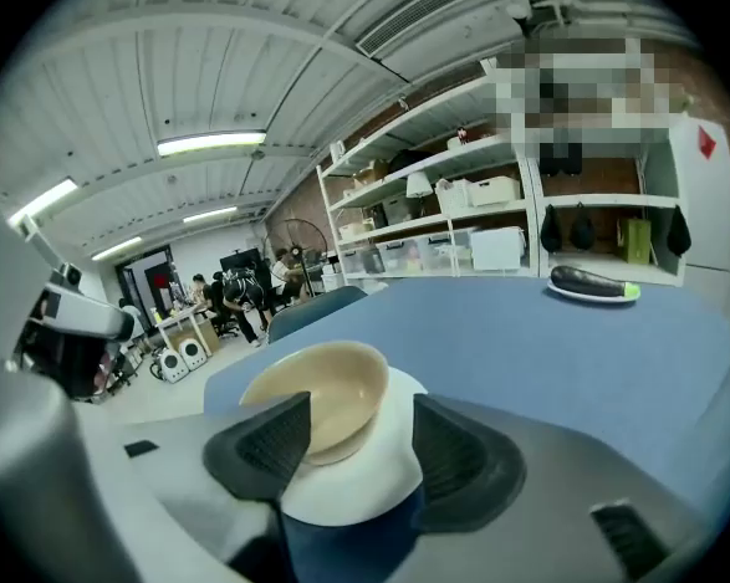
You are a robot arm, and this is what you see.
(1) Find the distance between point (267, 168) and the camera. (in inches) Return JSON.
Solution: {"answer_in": 118.7}
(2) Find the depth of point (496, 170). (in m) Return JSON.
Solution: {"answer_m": 1.289}
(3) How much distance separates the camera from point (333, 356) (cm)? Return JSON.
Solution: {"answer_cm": 16.5}
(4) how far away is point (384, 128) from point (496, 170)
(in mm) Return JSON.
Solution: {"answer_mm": 1018}
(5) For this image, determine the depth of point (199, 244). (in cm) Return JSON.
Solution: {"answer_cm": 396.7}
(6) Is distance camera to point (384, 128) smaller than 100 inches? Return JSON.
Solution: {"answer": true}
